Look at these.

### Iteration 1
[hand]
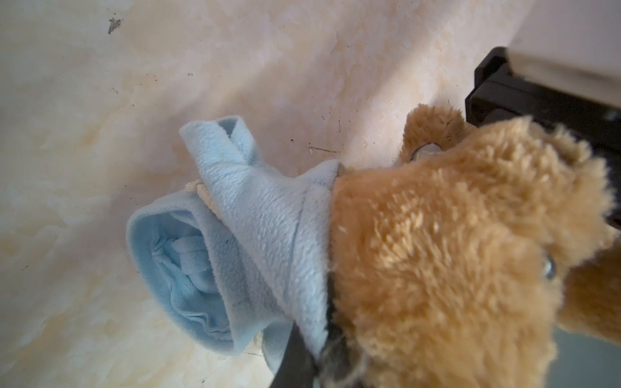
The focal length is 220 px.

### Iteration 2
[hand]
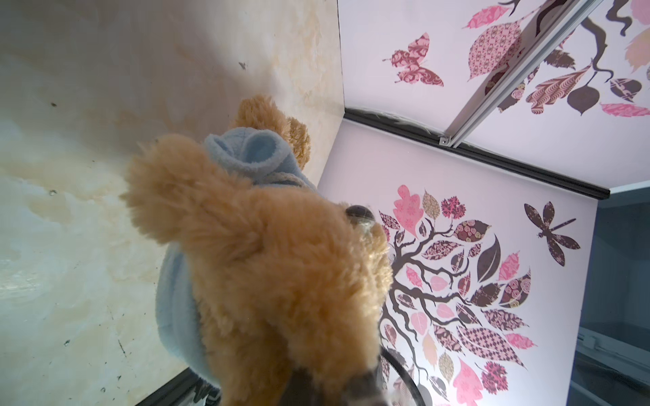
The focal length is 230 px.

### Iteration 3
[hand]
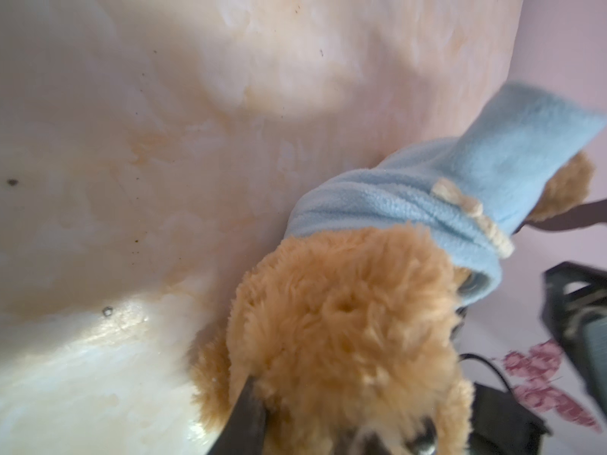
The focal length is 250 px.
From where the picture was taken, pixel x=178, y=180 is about 109 millimeters away.
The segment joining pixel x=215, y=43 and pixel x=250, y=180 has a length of 60 millimeters.
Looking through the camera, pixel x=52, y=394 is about 95 millimeters away.
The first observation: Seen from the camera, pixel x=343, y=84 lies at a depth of 236 millimeters.
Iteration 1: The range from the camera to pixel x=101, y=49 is 163 millimeters.
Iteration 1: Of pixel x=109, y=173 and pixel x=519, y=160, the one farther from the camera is pixel x=109, y=173.
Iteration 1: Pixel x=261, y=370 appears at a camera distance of 186 millimeters.
